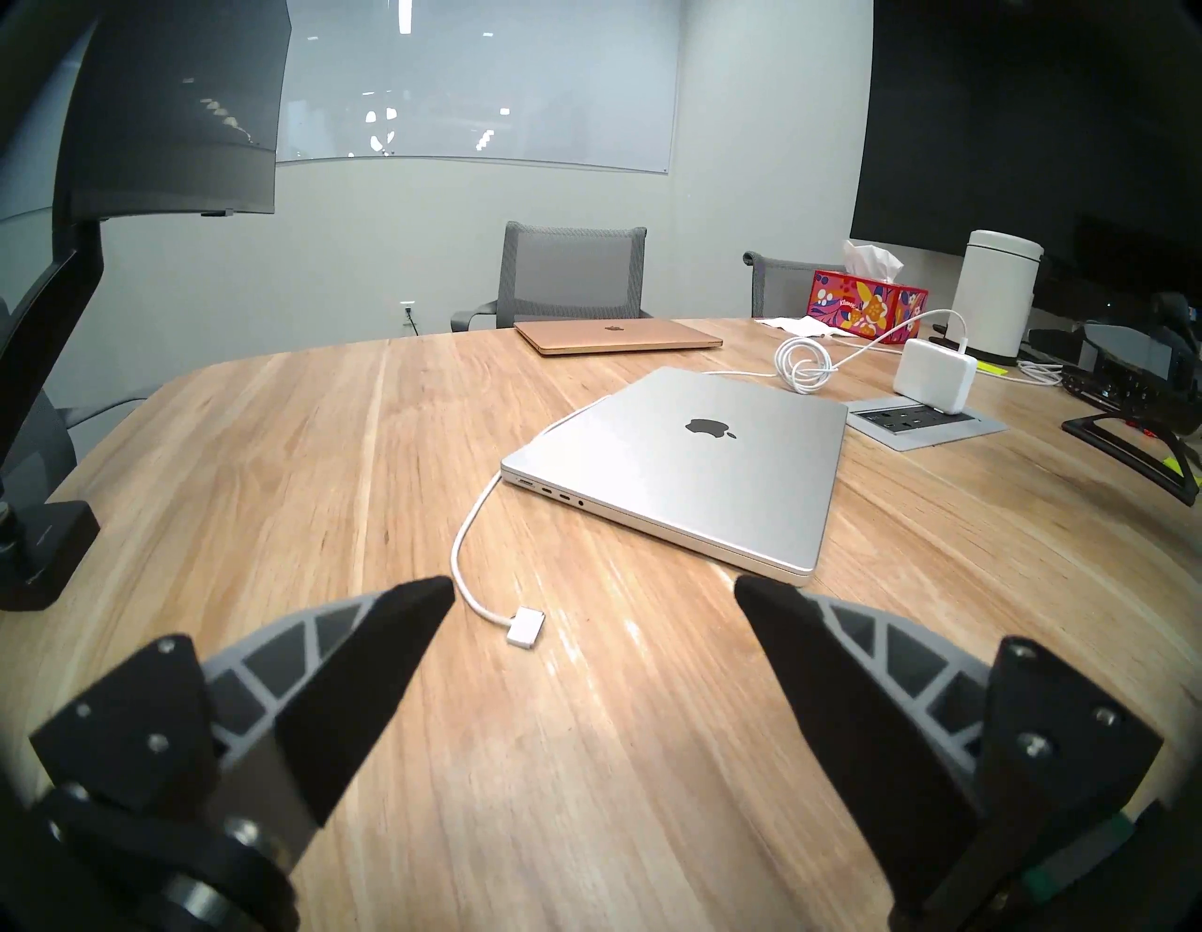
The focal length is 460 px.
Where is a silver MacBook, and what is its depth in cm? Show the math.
Location: (720, 467)
Edges: (567, 422), (830, 497)
Size in the image = sqrt((830 - 567)**2 + (497 - 422)**2) = 273 px
True size ~ 21.7 cm
Depth = focal length * true size / size in the image = 460 * 21.7 / 273 = 36.6 cm
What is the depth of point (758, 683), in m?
0.197
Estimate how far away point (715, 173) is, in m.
2.136
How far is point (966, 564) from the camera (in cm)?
27.2
